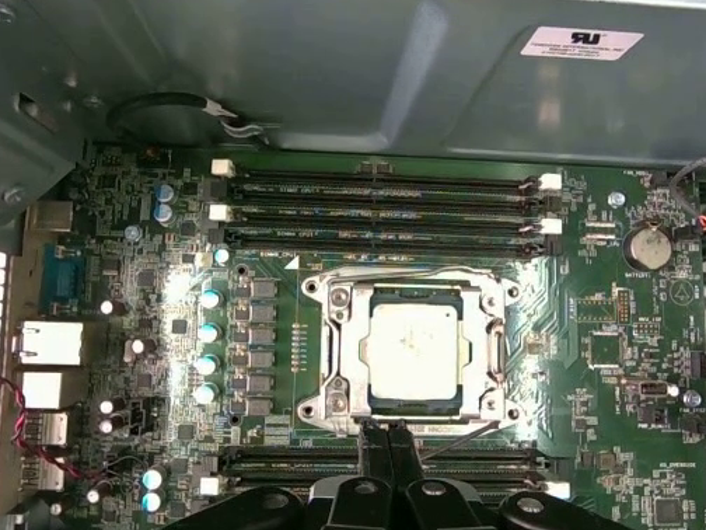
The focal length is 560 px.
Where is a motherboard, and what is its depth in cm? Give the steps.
Position in the image: (285, 297)
Edges: (101, 350), (703, 350)
Size in pixels = 703 - 101 = 602 px
True size ≈ 28.6 cm
Distance = focal length * true size / size in pixels = 560 * 28.6 / 602 = 26.6 cm
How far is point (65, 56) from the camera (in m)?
0.17
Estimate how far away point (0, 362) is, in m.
0.21
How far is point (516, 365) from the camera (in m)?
0.26
